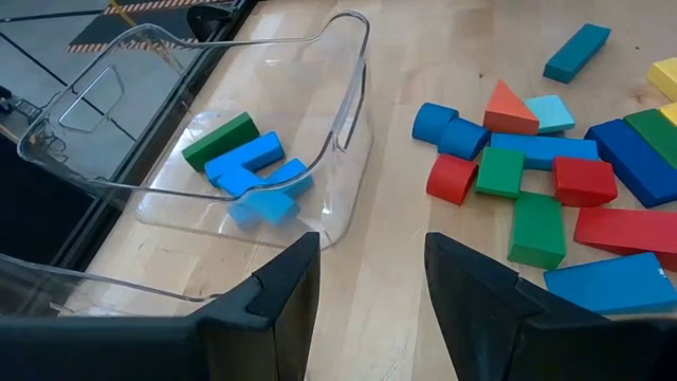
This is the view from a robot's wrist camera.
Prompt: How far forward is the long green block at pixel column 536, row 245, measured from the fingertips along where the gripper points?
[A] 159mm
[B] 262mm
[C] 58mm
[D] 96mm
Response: D

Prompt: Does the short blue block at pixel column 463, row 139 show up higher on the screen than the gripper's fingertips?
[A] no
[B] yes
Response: B

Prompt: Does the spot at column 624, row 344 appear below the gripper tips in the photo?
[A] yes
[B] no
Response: A

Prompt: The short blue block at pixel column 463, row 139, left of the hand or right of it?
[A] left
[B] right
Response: B

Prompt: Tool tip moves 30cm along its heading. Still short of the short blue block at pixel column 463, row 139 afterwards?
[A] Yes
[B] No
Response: B

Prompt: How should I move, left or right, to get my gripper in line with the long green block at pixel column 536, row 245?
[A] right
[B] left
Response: A

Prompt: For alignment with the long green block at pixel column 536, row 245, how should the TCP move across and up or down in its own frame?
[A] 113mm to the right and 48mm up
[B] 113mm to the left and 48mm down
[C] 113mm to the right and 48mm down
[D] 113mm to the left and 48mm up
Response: C

